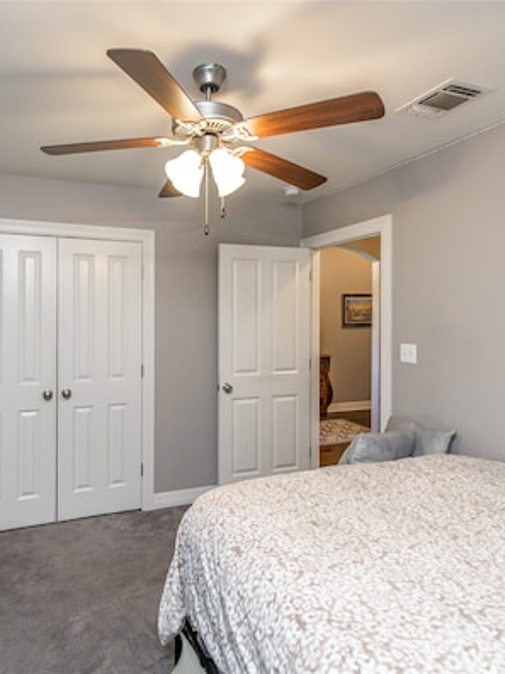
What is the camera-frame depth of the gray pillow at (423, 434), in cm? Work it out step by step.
Opposite edges: (385, 426), (451, 448)
True size across the line of sight ~ 38.5 cm
Apparent size = sqrt((451 - 385)**2 + (448 - 426)**2) = 70 px
Focal length ~ 440 px
Distance from the camera = focal length * true size / apparent size = 440 * 38.5 / 70 = 242.0 cm
